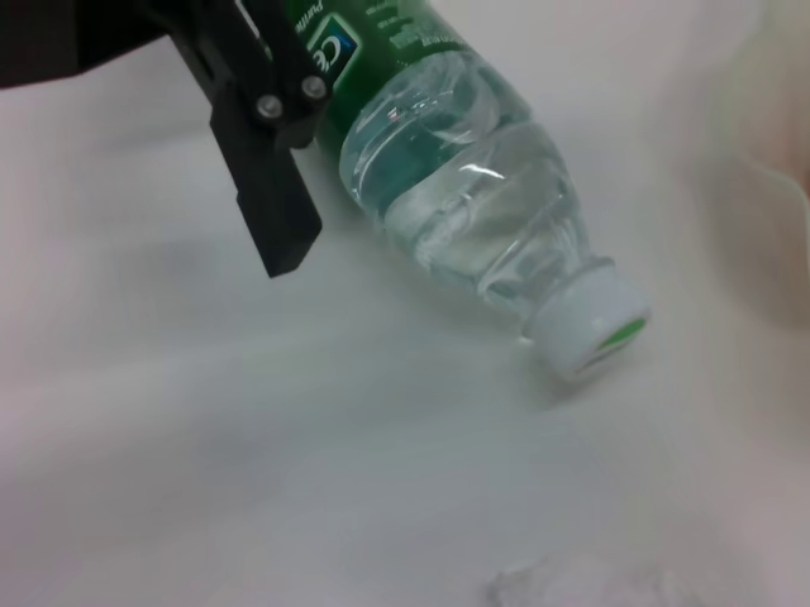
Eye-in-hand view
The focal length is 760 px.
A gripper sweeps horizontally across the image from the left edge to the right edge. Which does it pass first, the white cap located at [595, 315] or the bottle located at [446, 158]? the bottle
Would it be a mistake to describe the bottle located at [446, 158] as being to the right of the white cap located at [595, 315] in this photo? yes
